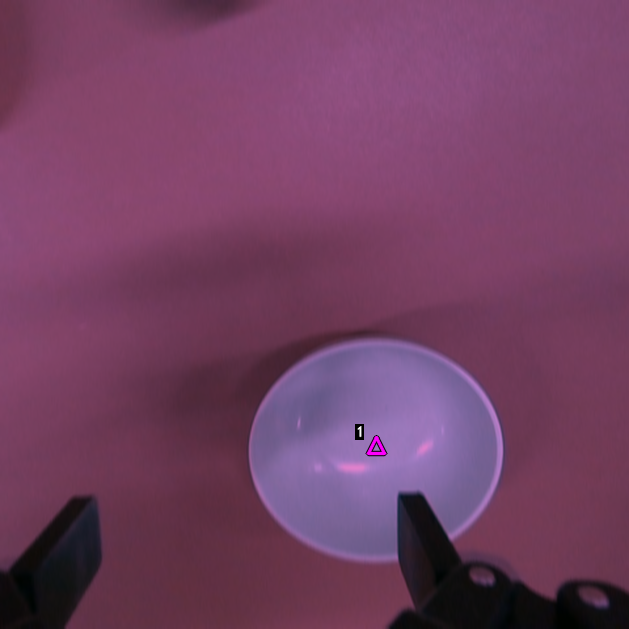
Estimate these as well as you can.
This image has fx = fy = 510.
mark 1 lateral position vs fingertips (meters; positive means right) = 0.072
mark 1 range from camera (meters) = 0.325
